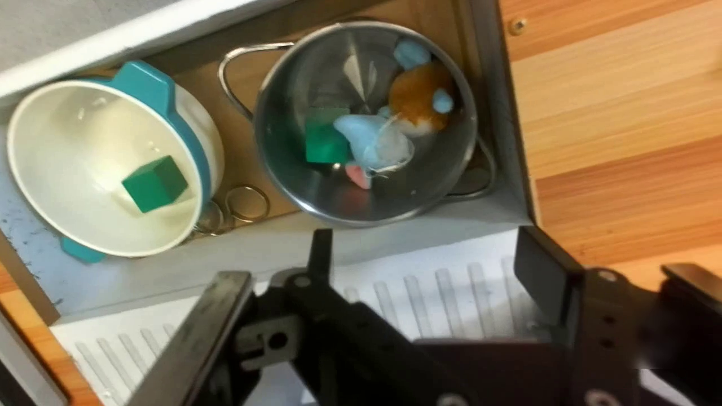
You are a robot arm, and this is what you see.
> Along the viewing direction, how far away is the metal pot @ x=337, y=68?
0.269 metres
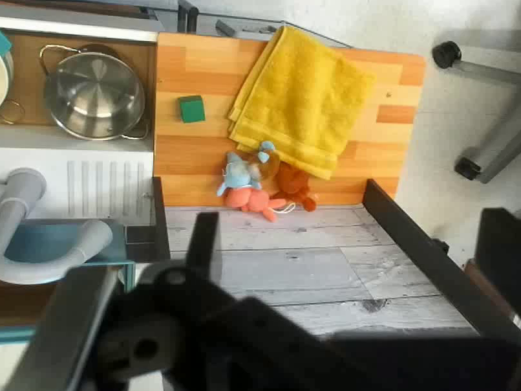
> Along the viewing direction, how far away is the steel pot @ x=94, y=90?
0.658 metres
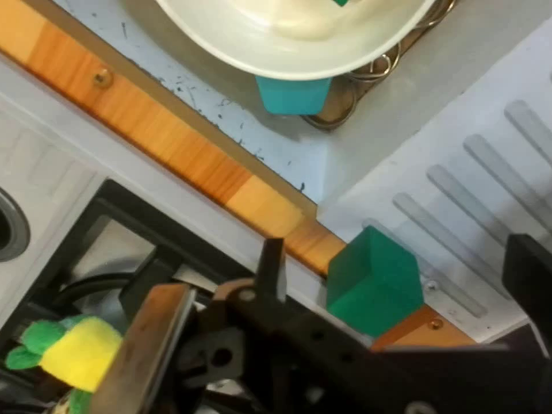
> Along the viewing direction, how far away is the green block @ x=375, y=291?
0.172 metres
